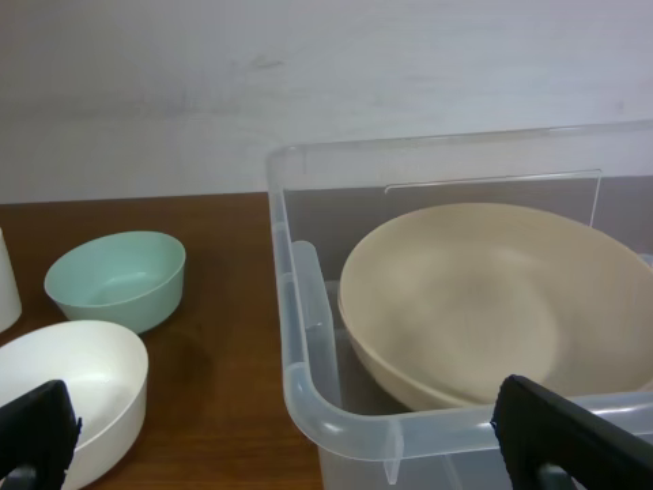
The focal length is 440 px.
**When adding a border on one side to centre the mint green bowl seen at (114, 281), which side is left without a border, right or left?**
right

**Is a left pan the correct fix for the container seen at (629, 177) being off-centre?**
no

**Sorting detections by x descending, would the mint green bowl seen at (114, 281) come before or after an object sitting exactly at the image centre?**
after

